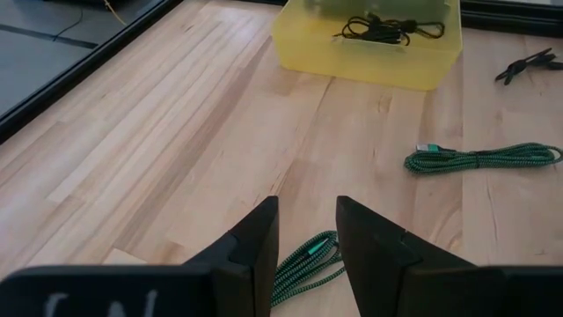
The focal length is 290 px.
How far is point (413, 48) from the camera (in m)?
0.362
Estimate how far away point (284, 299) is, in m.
0.244
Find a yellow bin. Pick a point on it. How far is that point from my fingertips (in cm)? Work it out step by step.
Where the fingertips would meet: pixel (310, 211), depth ~ 11.0 cm
Yellow bin: pixel (411, 66), depth ~ 38.2 cm
Ahead = object depth - fingertip depth = 38.2 - 11.0 = 27.2 cm
Right of the fingertips ~ 16.2 cm
Down from the fingertips ~ -14.7 cm
Straight-line distance = sqrt(ahead**2 + right**2 + down**2) = sqrt(27.2**2 + 16.2**2 + (-14.7)**2) = 34.9 cm
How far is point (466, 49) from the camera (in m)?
0.473
